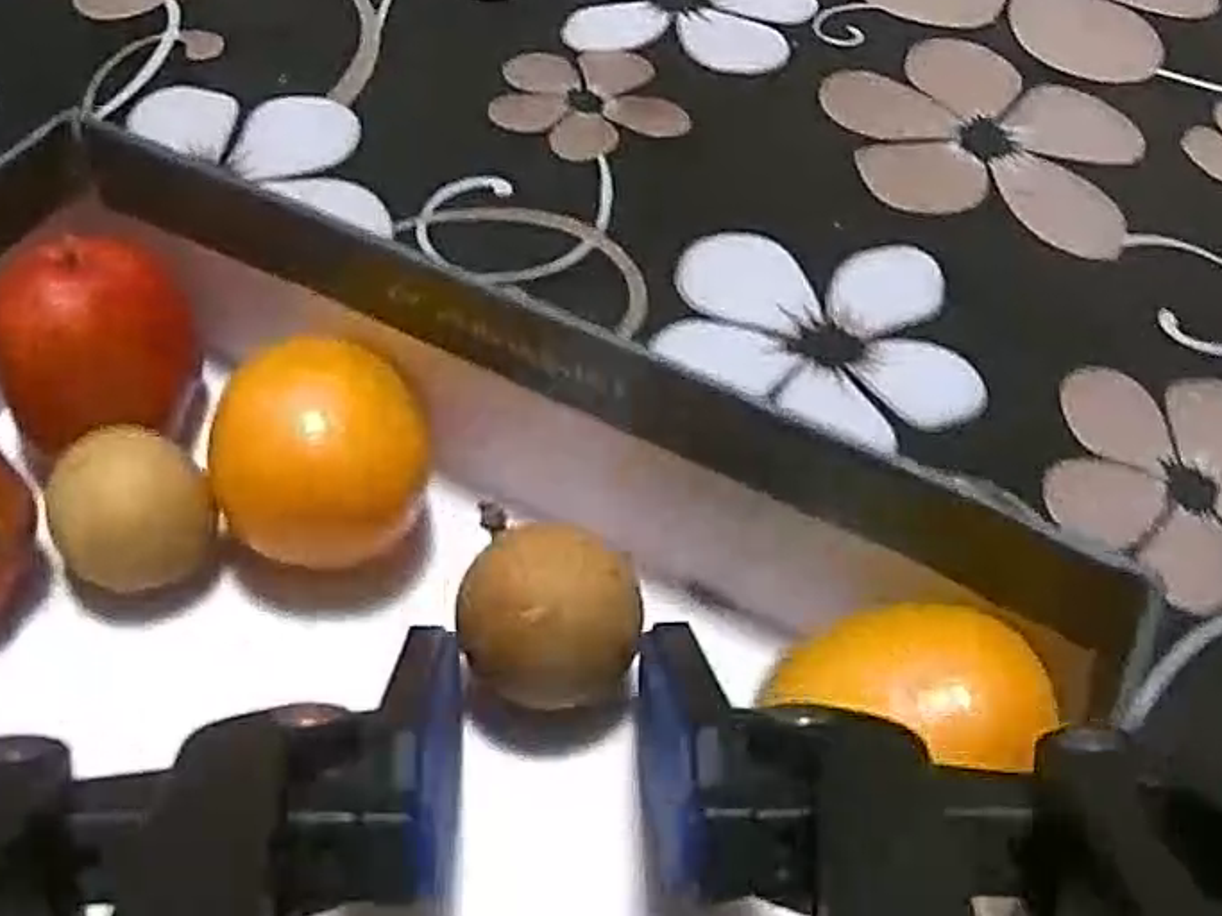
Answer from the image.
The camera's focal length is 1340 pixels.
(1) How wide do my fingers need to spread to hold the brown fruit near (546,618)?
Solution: 2.2 cm
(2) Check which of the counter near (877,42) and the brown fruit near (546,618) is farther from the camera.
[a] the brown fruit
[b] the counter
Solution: b
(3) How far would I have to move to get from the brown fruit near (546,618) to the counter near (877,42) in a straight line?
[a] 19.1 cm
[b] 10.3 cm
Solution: a
